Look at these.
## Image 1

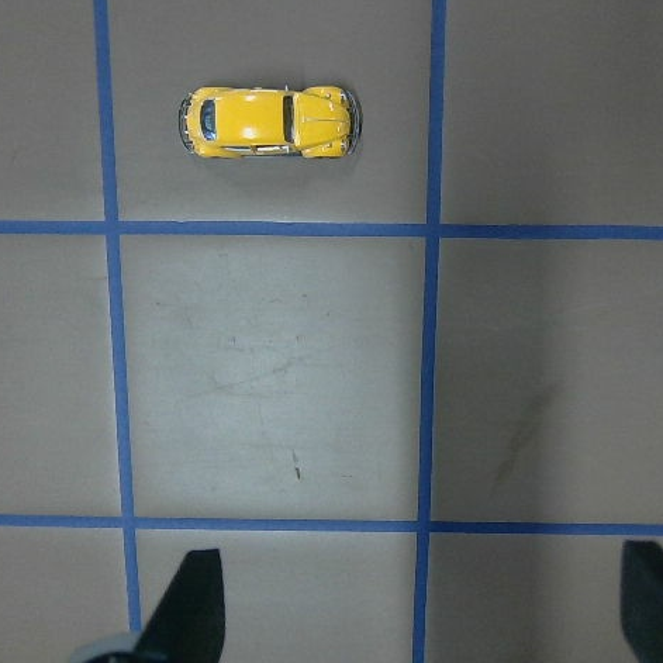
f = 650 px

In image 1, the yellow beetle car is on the left.
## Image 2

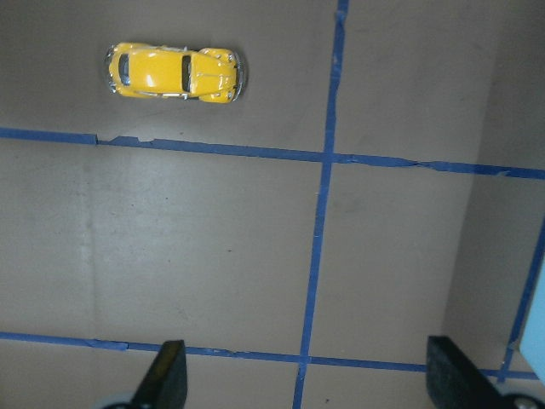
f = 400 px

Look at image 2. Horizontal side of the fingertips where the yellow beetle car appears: left
